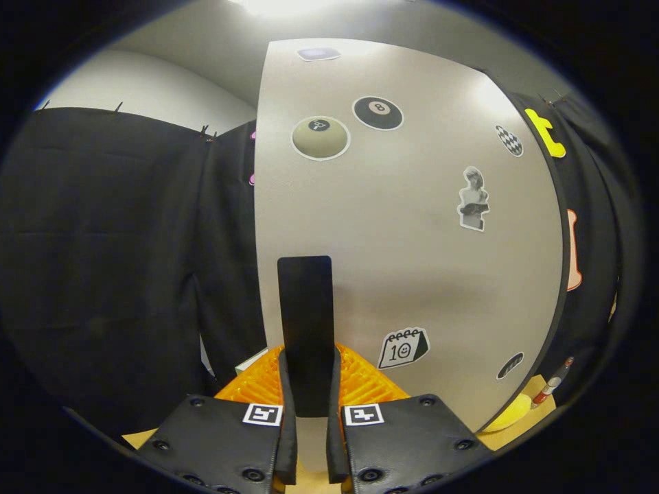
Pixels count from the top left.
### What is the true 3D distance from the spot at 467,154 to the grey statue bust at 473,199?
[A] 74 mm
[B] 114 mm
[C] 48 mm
[C]

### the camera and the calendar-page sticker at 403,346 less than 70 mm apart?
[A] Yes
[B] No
[B]

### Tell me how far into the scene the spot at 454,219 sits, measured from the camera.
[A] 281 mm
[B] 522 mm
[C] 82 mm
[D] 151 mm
[D]

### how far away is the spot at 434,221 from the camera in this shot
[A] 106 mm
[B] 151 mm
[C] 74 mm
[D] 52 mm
[B]

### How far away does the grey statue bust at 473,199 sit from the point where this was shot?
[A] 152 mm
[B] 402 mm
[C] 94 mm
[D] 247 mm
[A]

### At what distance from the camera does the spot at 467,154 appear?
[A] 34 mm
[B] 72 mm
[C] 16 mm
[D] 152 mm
[D]

